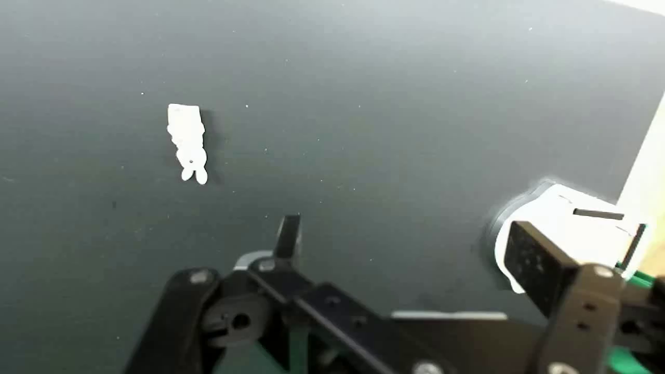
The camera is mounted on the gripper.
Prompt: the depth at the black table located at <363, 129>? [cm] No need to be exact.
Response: 51 cm

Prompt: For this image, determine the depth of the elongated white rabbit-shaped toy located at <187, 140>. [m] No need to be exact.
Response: 0.45 m

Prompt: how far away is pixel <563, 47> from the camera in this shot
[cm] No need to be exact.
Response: 53 cm

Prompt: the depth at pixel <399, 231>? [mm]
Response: 576 mm

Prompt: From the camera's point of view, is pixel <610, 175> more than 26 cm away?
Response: Yes

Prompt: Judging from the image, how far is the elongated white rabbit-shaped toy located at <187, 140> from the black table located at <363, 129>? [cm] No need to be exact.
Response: 22 cm

